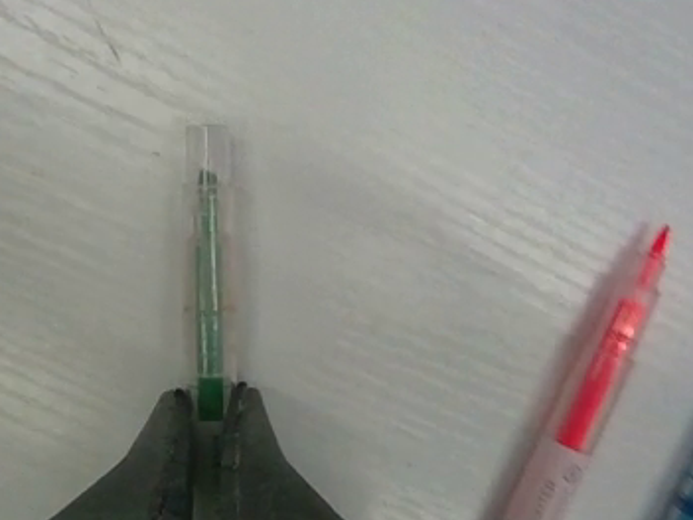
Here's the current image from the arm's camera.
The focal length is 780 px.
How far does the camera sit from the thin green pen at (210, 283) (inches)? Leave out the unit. 5.8
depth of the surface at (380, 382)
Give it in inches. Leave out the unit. 6.1
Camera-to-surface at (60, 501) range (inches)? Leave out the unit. 5.7
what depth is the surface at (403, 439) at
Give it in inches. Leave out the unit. 6.1
